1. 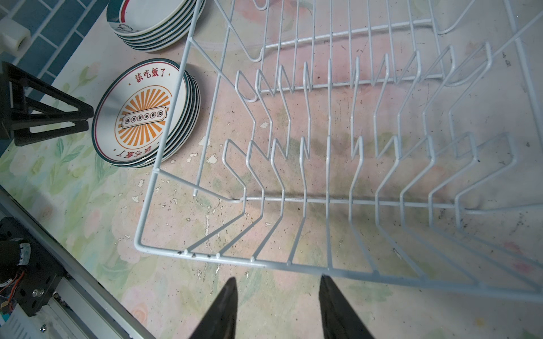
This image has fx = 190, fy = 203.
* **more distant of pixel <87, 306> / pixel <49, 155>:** Pixel <49, 155>.
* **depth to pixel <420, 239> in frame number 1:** 20.6 centimeters.
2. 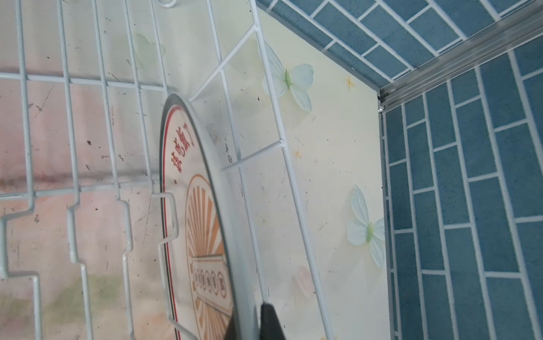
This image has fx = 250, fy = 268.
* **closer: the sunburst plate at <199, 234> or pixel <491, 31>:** The sunburst plate at <199, 234>.
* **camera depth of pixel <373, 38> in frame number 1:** 28.5 centimeters.
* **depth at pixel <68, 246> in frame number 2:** 17.8 centimeters.
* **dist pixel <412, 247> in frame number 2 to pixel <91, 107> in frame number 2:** 49.6 centimeters.
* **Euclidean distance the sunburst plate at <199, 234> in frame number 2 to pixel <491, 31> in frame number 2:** 51.7 centimeters.
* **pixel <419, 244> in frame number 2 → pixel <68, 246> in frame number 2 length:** 48.2 centimeters.
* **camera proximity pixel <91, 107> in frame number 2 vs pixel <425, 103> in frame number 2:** Pixel <91, 107> in frame number 2.
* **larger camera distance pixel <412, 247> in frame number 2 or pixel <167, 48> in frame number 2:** Pixel <412, 247> in frame number 2.
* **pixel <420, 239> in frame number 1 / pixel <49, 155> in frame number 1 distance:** 66.0 centimeters.
